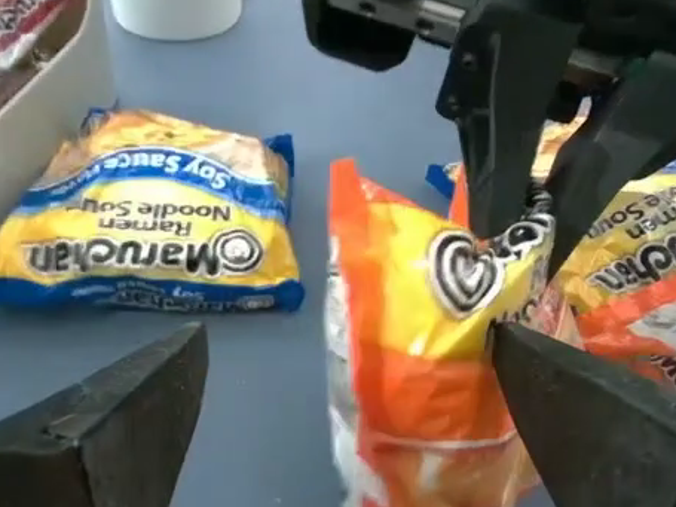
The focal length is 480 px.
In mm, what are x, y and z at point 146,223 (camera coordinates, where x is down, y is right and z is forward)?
(-13, -82, 200)

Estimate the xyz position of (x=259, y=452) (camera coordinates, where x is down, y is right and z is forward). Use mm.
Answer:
(74, -30, 176)

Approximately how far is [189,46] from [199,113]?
82 mm

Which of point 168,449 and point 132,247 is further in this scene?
point 132,247

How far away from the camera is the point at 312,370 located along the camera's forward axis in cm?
20.0

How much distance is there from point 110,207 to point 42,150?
6.0 centimetres

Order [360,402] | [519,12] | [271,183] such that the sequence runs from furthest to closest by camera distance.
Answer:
[271,183] → [519,12] → [360,402]

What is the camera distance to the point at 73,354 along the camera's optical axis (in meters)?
0.190

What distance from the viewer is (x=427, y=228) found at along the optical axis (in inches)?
4.51

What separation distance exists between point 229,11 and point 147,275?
0.255m

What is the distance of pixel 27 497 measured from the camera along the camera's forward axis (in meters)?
0.047

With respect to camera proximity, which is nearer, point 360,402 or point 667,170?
point 360,402

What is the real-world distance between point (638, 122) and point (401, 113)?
19.5cm

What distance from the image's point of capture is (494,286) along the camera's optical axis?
0.372 ft

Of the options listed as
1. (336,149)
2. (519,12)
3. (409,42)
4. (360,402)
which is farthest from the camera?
(336,149)

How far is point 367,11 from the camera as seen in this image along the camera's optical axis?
167 mm

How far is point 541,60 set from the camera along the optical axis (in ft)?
0.446

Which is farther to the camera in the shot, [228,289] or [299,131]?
[299,131]

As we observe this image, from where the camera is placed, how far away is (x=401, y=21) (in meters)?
0.165

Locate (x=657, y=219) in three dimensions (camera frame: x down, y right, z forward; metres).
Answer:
(-0.015, 0.145, 0.227)

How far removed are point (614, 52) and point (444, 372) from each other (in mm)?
112

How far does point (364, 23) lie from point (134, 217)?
121 mm

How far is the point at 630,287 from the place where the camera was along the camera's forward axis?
217 millimetres
